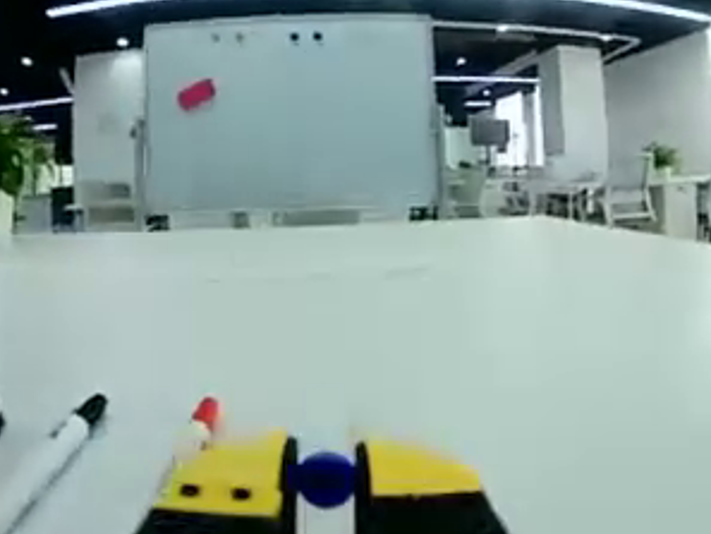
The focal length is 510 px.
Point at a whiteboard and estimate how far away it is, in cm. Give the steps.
Position in the image: (319, 118)
Opposite edges: (146, 114), (433, 111)
Apparent size = √((433 − 146)² + (114 − 111)²) = 287 px
Physical size ≈ 87.3 cm
Depth = focal length × physical size ÷ apparent size = 510 × 87.3 ÷ 287 = 155.1 cm
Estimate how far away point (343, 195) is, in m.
1.493
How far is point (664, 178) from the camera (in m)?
3.578
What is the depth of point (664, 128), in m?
5.289
